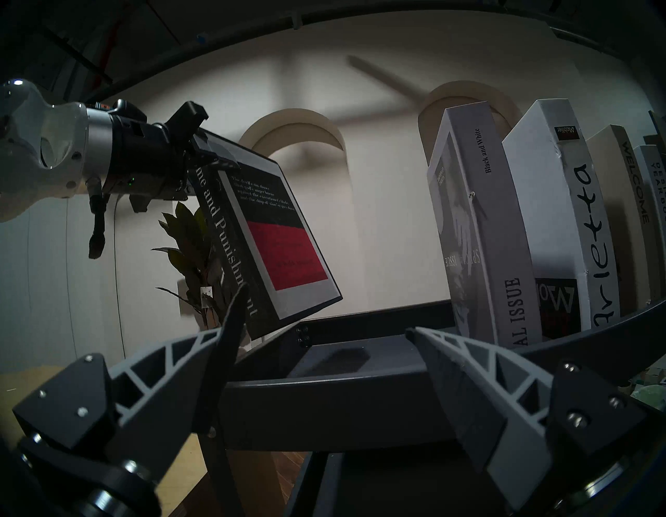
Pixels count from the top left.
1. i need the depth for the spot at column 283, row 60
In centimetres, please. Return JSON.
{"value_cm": 174}
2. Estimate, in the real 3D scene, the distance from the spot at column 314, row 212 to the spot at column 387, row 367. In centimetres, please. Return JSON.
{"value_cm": 155}
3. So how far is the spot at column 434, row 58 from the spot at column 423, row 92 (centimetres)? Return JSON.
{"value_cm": 34}
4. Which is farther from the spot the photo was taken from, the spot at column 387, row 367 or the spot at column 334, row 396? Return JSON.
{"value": "spot at column 387, row 367"}
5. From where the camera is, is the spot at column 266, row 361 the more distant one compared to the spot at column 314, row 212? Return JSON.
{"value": false}
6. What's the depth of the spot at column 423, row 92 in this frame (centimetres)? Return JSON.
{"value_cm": 159}
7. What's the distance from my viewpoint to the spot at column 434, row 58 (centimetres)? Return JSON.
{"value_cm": 161}
